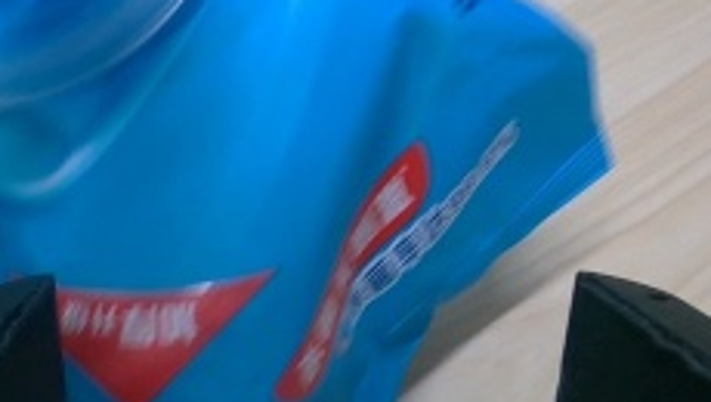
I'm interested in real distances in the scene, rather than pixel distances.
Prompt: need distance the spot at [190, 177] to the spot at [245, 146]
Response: 1.2 centimetres

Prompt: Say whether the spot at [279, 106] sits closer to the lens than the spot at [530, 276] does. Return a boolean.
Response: true

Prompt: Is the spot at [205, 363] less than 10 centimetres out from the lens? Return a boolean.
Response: false

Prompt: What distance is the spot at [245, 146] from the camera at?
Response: 12.6 centimetres

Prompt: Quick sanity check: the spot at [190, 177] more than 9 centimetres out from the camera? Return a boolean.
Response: true

